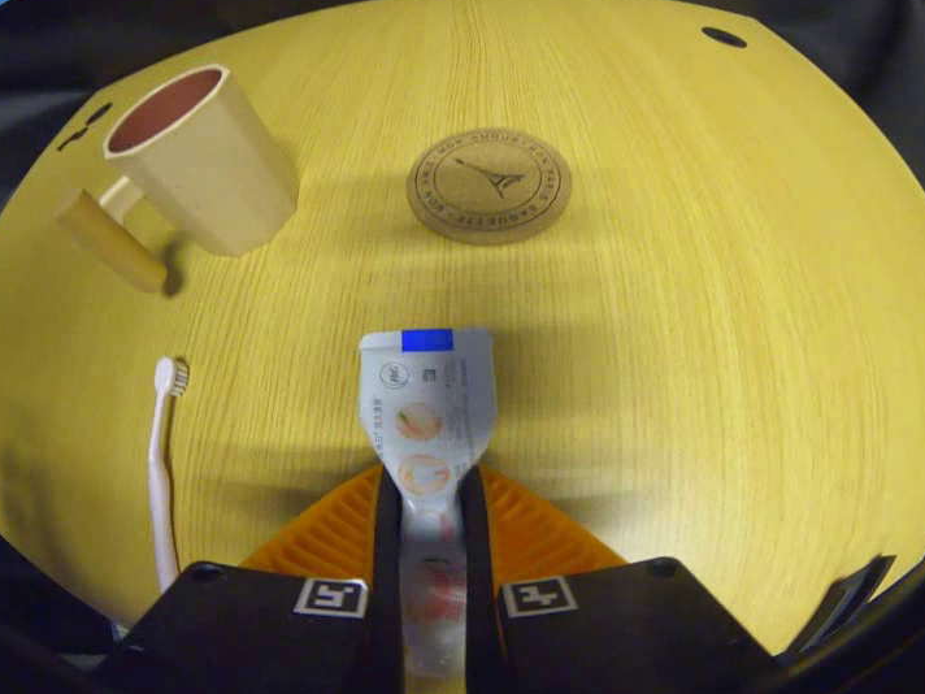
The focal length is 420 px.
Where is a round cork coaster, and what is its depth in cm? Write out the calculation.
Position in the image: (491, 182)
Endpoints: (408, 187), (570, 187)
Span in the image = 570 - 408 = 162 px
Physical span ≈ 8.5 cm
Depth = focal length * physical span / span in the image = 420 * 8.5 / 162 = 22.0 cm
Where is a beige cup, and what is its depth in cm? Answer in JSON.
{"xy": [191, 147], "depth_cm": 15.7}
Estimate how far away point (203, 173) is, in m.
0.171
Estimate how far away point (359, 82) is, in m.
0.286
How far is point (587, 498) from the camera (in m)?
0.132
